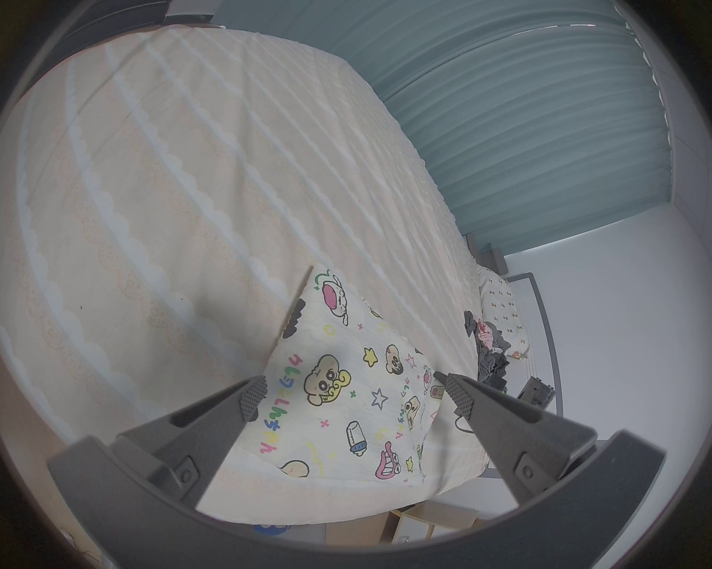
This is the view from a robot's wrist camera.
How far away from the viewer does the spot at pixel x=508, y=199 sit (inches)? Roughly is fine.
47 inches
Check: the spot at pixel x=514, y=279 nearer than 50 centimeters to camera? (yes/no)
no
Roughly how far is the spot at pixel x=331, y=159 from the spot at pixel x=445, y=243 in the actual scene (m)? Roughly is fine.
0.61 meters
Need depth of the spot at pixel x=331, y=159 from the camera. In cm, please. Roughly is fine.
31 centimeters
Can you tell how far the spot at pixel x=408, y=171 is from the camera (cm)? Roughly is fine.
66 centimeters
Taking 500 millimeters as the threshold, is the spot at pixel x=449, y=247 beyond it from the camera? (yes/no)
yes
